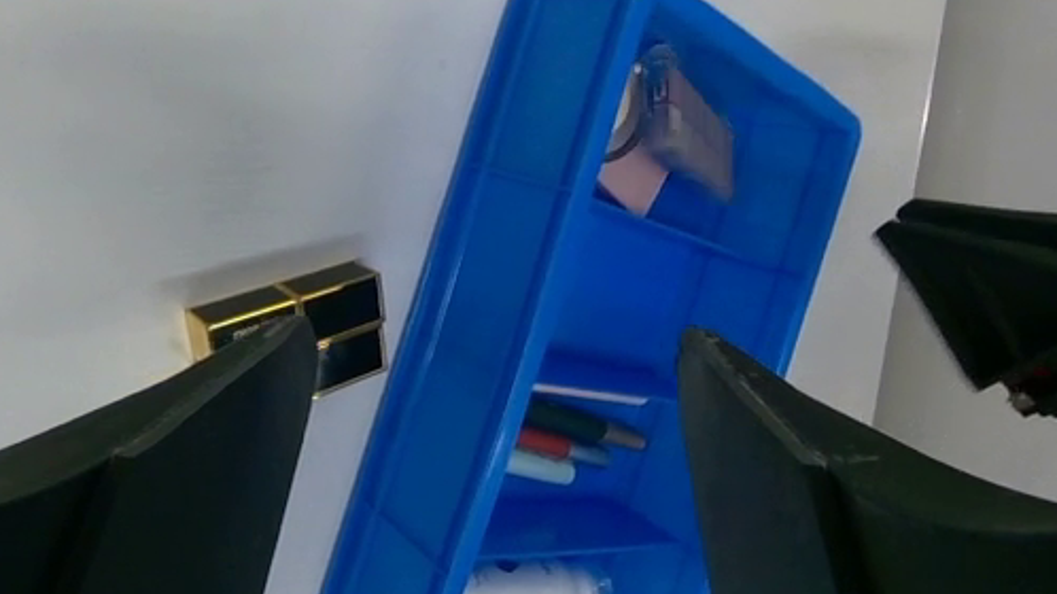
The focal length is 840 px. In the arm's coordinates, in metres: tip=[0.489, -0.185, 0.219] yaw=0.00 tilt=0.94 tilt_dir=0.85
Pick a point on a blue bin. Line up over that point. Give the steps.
Blue bin: at (555, 287)
Spot straight below the gripper: (136, 196)
Error right in the image: about 0.128 m
Error up in the image: about -0.040 m
Image right, in the arm's axes = (cos(yaw), sin(yaw)) = (cos(0.00), sin(0.00)) = (1.000, 0.000)
Image up, in the arm's axes = (-sin(yaw), cos(yaw)) = (0.000, 1.000)
Move = error right * image right + error up * image up = 0.128 * (1.000, 0.000) + (-0.040) * (0.000, 1.000) = (0.128, -0.040) m
New position = tip + move = (0.489, -0.185) + (0.128, -0.040) = (0.617, -0.225) m
Length of the move = sqrt(0.128^2 + (-0.040)^2) = 0.134 m
Lined up before the move (within 0.02 m)? 0.134 >= 0.02, so no
